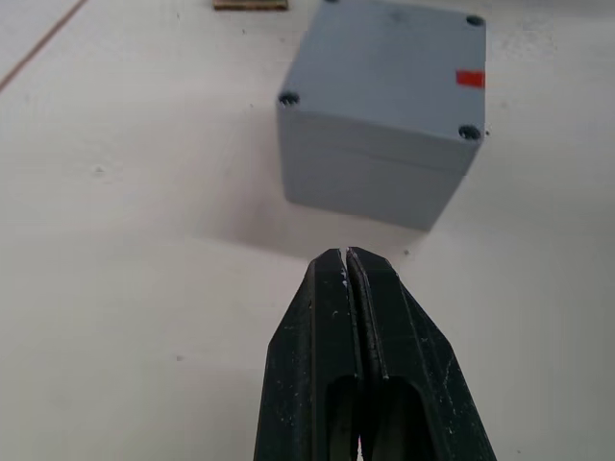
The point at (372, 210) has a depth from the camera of 16.6 centimeters.
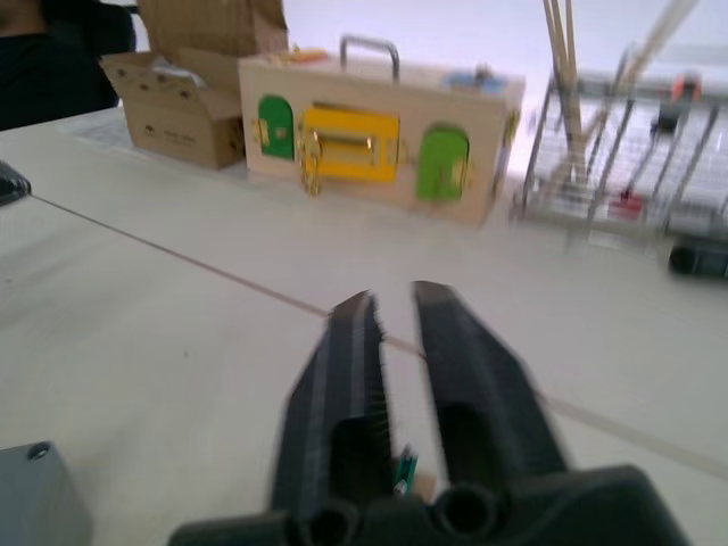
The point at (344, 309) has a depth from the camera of 9.5 centimeters.
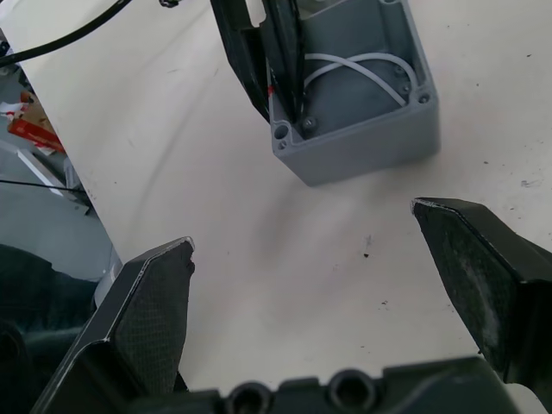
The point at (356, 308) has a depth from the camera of 15.4 centimeters.
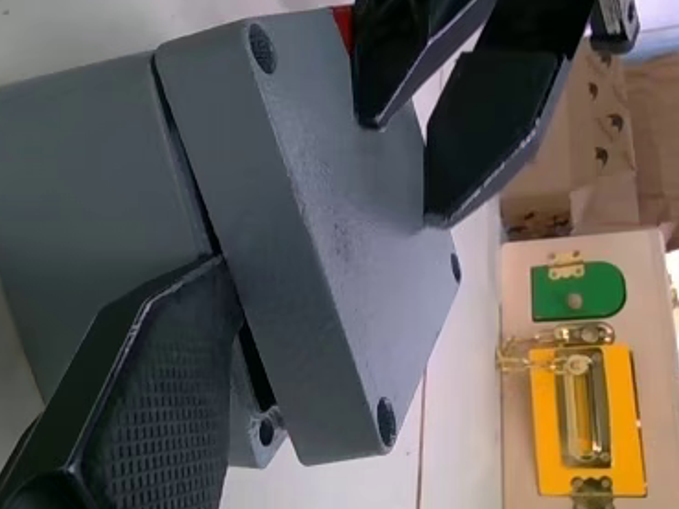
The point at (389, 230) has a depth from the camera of 13.2 centimeters.
